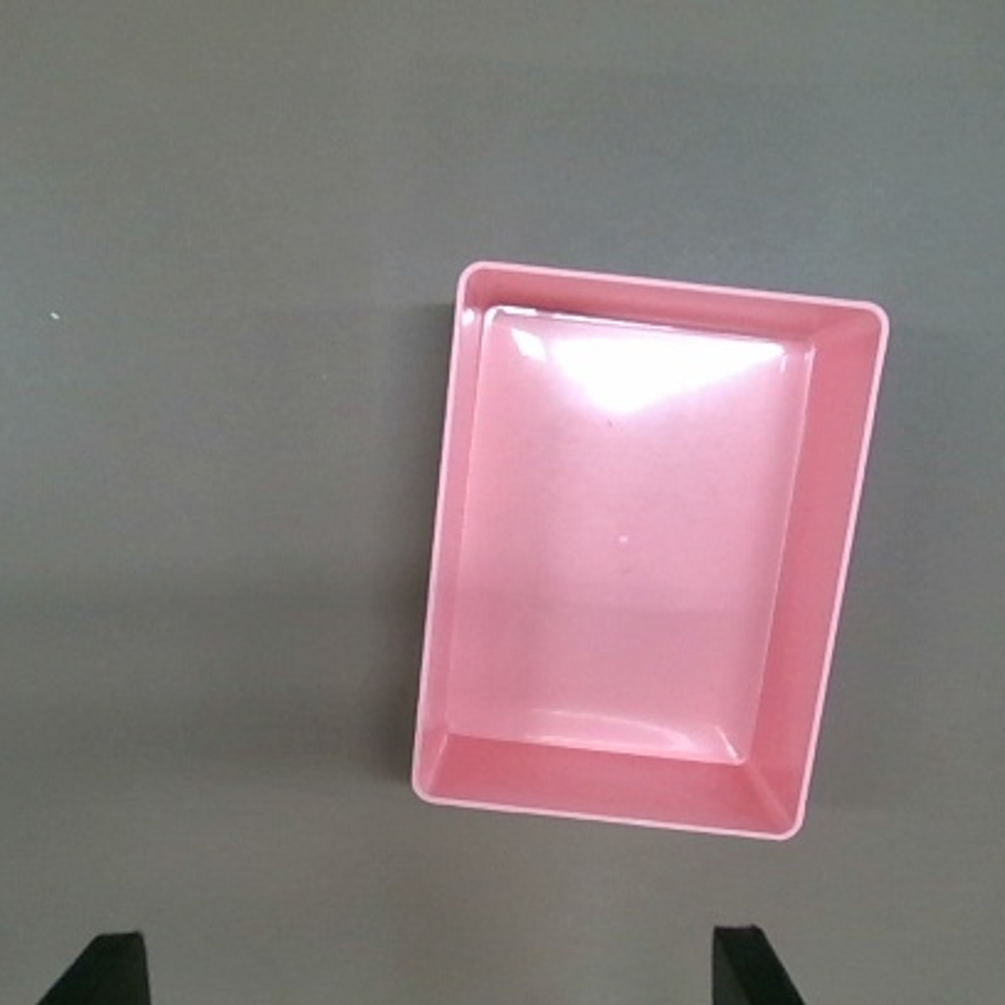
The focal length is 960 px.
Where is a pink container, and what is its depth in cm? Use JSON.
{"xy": [823, 621], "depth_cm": 57.9}
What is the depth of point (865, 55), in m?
0.588
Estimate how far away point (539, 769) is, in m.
0.643
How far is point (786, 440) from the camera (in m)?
0.637
